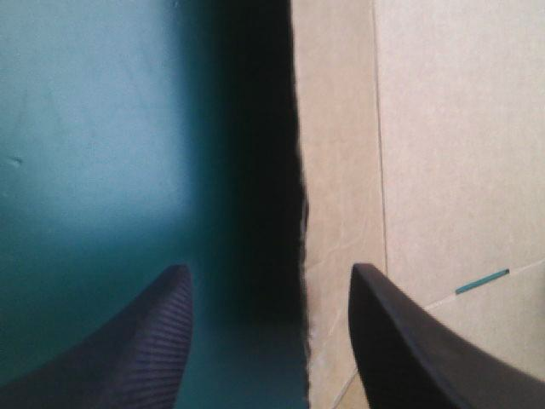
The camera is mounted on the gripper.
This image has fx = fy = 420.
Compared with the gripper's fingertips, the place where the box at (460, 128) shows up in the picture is higher.
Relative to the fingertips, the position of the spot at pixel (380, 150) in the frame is higher.
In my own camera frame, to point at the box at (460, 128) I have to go up.
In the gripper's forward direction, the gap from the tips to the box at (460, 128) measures 6 in.
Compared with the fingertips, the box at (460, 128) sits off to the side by 4 in right.
